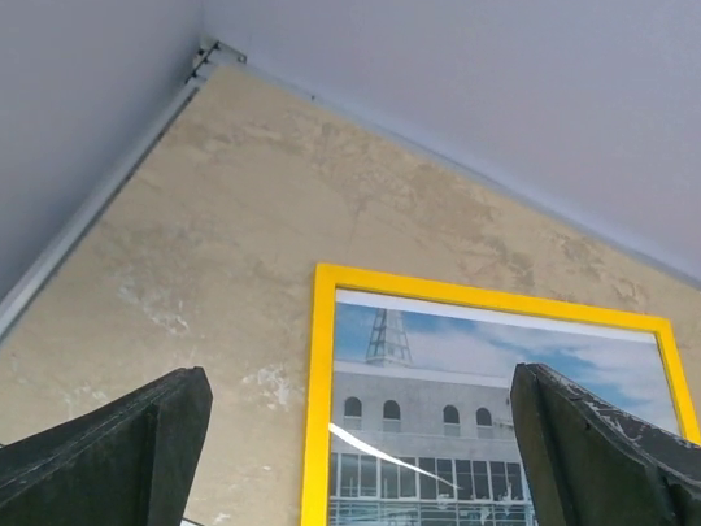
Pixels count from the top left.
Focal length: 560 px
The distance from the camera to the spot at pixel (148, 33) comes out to 22.9 inches.
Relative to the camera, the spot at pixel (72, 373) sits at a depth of 18.5 inches.
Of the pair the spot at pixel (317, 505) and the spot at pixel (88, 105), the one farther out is the spot at pixel (88, 105).
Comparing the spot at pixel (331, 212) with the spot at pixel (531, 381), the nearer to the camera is the spot at pixel (531, 381).
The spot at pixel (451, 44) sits 24.0 inches from the camera.
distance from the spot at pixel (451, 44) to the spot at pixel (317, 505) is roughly 19.0 inches
